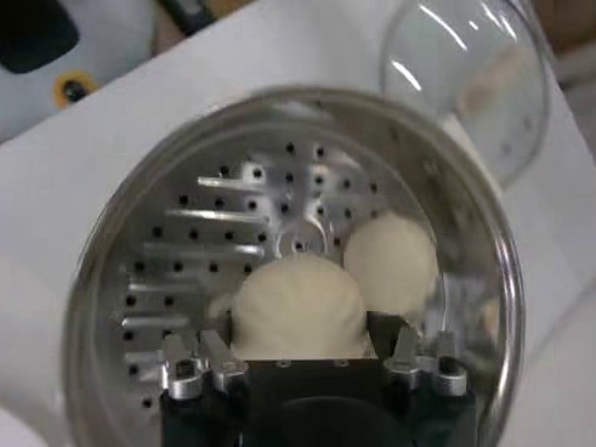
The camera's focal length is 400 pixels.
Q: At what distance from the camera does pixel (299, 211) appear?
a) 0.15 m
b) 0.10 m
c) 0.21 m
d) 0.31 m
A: d
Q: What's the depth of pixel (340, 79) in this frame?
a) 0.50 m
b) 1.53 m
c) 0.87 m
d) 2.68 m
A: a
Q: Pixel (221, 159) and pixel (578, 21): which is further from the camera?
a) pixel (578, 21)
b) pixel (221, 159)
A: a
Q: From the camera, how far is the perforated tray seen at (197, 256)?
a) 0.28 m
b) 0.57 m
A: a
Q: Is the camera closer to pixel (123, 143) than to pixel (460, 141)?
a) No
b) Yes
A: b
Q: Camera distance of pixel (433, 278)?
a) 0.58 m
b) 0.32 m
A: b
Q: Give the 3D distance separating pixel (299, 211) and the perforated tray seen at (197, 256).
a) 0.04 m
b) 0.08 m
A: b
